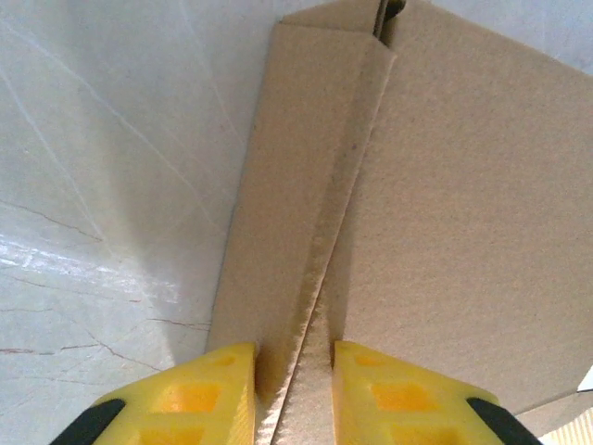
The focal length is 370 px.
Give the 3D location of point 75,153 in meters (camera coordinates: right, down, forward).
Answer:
(-0.048, -0.016, 0.081)

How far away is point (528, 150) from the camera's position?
0.305 feet

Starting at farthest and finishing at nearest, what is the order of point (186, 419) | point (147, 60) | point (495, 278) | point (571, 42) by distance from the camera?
point (571, 42) > point (495, 278) > point (147, 60) > point (186, 419)

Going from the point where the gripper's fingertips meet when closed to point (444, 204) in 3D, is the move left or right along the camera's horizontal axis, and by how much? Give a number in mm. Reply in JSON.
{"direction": "right", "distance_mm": 35}

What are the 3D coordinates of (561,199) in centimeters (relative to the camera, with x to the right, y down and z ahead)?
(8.4, -0.7, 11.2)

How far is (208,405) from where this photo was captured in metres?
0.072

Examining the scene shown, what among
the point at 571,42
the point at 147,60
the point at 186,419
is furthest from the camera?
the point at 571,42

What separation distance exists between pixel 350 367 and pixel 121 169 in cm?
6.9

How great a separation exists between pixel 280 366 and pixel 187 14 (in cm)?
8.1

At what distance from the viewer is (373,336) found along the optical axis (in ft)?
0.320

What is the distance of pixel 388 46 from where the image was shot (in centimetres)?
6.2

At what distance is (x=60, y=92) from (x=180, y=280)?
0.058m

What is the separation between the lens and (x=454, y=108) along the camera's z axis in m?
0.075

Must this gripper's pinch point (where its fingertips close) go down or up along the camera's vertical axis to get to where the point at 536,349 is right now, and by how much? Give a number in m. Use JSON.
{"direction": "down", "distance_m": 0.021}

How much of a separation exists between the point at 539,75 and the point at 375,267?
5.8 cm

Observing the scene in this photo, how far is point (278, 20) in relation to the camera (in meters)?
0.087

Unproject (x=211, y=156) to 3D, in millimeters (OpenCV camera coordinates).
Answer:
(-21, -18, 96)

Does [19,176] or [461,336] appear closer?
[19,176]

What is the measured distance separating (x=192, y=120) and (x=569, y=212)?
12.1 cm

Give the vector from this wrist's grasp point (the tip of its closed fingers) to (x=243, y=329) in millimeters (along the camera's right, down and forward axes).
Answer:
(-14, -6, 6)

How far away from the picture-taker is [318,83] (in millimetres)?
71

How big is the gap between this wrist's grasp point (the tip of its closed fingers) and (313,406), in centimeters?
1.7

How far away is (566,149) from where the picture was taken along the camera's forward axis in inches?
3.98

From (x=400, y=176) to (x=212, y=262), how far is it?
0.063 metres

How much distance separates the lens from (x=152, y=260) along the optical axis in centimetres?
10.2

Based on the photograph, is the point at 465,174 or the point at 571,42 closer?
the point at 465,174

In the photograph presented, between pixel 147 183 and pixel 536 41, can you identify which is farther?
pixel 536 41
